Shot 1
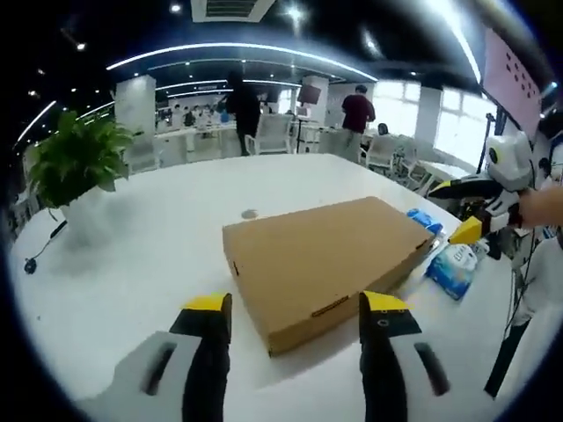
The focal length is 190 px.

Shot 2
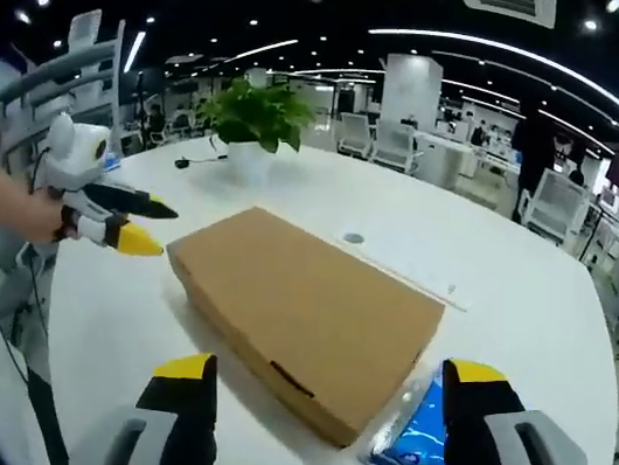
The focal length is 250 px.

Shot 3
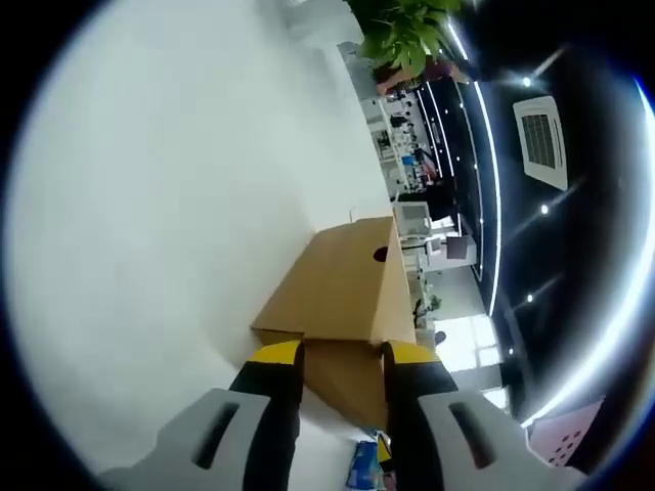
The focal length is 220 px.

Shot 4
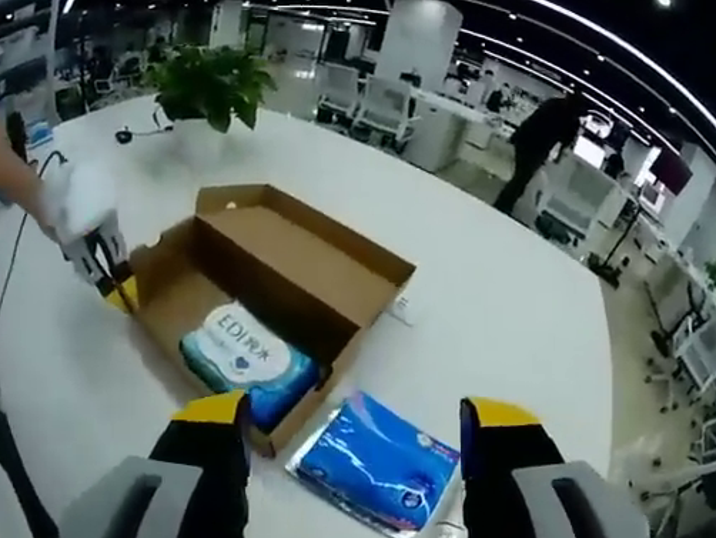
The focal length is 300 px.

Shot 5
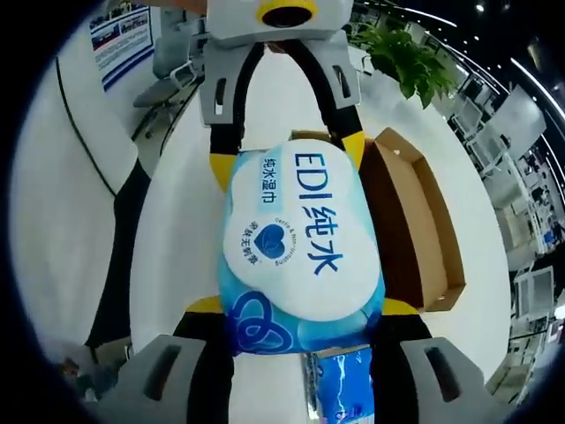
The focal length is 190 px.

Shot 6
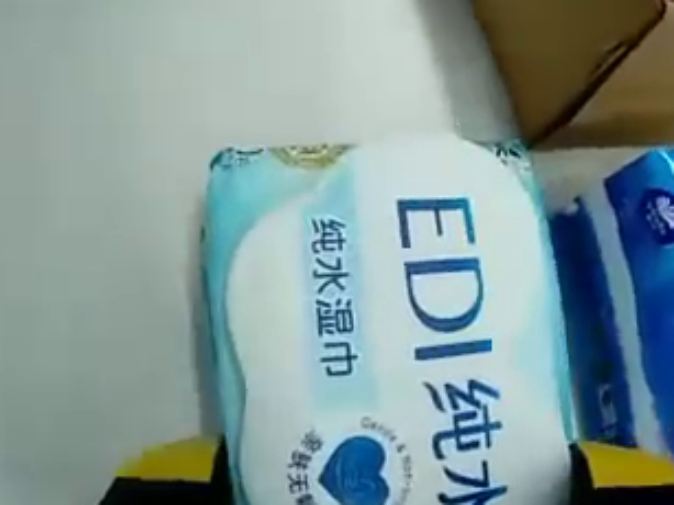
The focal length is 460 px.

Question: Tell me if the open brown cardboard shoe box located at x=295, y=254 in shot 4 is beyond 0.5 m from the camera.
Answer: No.

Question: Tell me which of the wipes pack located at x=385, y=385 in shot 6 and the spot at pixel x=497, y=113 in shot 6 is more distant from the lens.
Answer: spot at pixel x=497, y=113 in shot 6

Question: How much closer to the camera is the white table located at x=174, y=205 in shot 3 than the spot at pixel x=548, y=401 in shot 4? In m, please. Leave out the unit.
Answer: 0.29

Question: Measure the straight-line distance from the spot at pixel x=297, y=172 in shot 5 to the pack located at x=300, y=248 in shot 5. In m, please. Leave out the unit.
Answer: 0.04

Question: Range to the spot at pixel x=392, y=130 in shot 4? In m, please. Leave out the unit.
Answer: 2.68

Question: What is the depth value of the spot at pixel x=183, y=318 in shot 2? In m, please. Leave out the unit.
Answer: 0.29

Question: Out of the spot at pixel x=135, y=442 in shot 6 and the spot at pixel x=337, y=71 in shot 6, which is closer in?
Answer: spot at pixel x=135, y=442 in shot 6

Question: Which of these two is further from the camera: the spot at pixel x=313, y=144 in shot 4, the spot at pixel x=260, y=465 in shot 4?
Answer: spot at pixel x=313, y=144 in shot 4

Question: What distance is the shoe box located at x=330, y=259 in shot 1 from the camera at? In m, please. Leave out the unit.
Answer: 0.20

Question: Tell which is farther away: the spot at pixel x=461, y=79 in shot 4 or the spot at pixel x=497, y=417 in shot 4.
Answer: spot at pixel x=461, y=79 in shot 4

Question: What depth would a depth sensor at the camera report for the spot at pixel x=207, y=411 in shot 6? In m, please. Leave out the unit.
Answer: 0.14

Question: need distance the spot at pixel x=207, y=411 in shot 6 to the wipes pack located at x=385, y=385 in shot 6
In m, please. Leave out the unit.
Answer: 0.08

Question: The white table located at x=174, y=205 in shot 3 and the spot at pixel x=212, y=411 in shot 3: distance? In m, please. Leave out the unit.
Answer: 0.11

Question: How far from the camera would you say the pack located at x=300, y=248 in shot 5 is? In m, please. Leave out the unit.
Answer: 0.08

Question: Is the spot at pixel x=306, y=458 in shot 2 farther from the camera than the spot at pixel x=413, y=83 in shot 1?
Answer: No.

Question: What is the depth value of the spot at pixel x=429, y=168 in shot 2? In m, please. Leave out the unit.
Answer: 2.77

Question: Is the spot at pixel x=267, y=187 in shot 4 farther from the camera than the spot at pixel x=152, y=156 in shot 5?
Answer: No.

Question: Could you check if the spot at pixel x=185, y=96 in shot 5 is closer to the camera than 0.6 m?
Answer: No.

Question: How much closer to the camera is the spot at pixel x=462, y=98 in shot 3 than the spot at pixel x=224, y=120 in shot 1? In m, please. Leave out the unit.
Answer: 1.43

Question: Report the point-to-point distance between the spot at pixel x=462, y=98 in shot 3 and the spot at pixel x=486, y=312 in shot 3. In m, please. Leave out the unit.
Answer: 5.25

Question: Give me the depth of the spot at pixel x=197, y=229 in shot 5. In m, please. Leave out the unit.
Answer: 0.27

